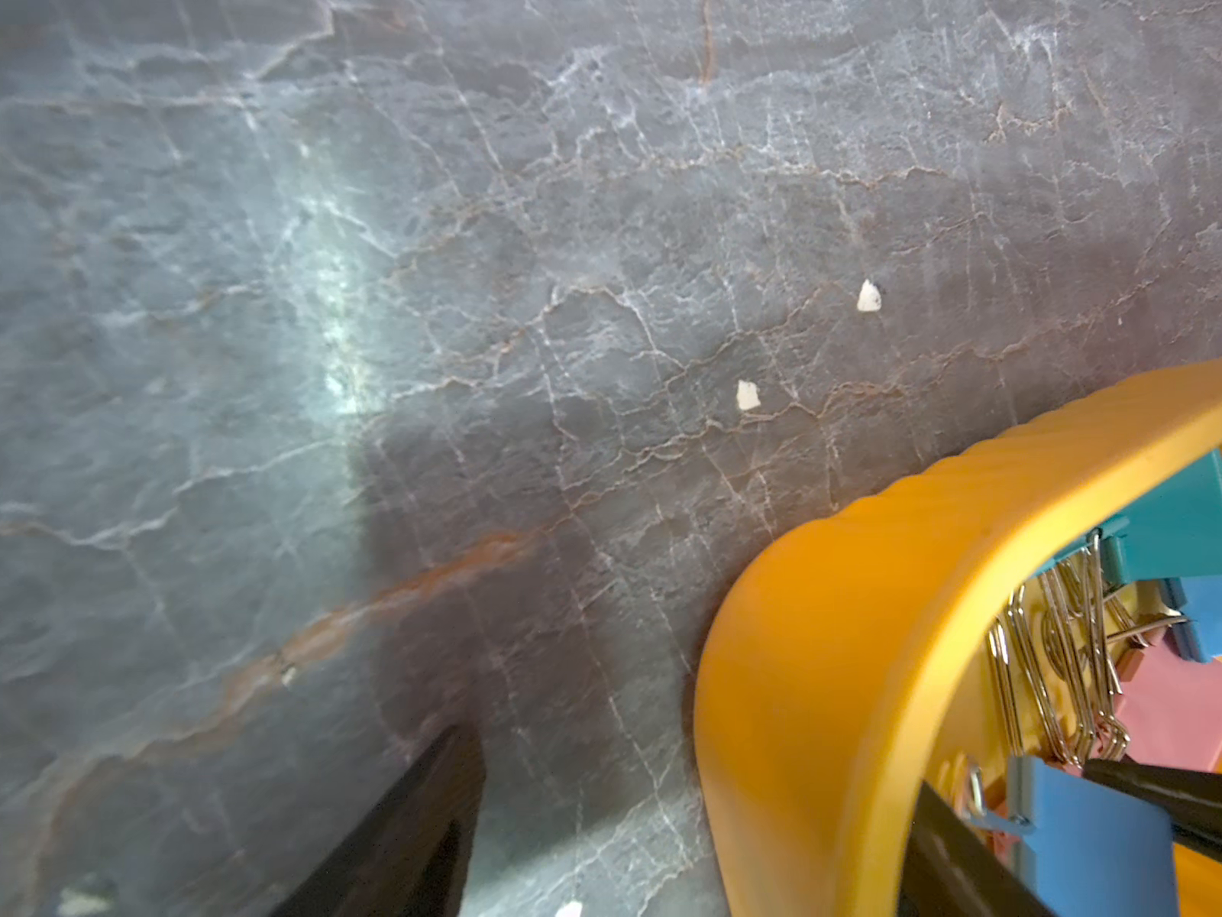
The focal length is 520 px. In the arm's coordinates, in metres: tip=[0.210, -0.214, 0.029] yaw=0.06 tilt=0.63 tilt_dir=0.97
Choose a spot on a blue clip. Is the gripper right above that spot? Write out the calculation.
Blue clip: at (1093, 857)
Spot straight below the gripper: (620, 699)
Error right in the image: about 0.103 m
Error up in the image: about -0.038 m
Image right, in the arm's axes = (cos(yaw), sin(yaw)) = (cos(0.06), sin(0.06)) = (0.998, 0.060)
Image up, in the arm's axes = (-sin(yaw), cos(yaw)) = (-0.060, 0.998)
Move = error right * image right + error up * image up = 0.103 * (0.998, 0.060) + (-0.038) * (-0.060, 0.998) = (0.105, -0.032) m
Goal = tip + move = (0.210, -0.214) + (0.105, -0.032) = (0.315, -0.246) m
Distance to move = sqrt(0.105^2 + (-0.032)^2) = 0.110 m
Lined up (within 0.02 m)? 0.110 >= 0.02, so no
